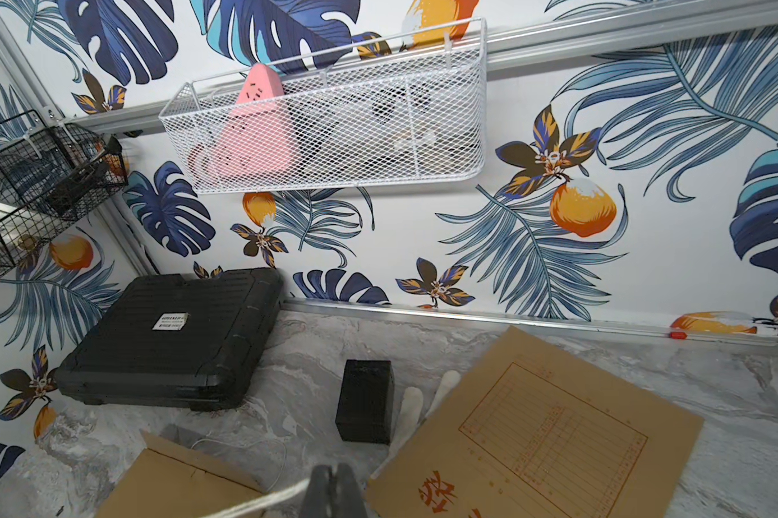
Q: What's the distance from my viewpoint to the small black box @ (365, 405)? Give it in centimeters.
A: Approx. 52.5 cm.
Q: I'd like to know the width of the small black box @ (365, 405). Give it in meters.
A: Approx. 0.077 m.
